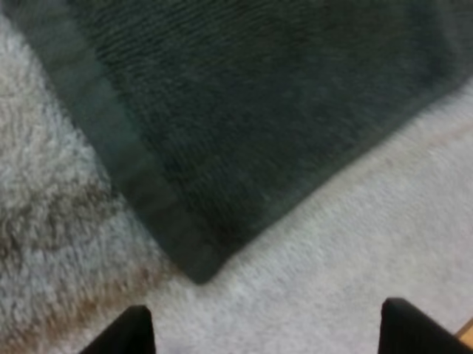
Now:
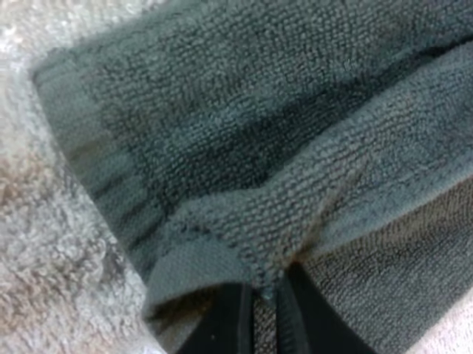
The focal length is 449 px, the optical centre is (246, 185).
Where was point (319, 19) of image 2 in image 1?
out of view
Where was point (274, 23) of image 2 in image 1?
out of view
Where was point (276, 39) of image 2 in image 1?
out of view
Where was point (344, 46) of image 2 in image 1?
out of view
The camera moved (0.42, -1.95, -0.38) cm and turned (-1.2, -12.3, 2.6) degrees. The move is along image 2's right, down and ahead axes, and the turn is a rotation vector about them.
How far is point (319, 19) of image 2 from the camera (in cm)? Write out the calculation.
Same point in image 1: out of view, so can't triangulate
Estimated depth ≈ 10.9 cm
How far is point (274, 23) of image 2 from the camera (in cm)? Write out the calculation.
Same point in image 1: out of view, so can't triangulate
Estimated depth ≈ 10.4 cm
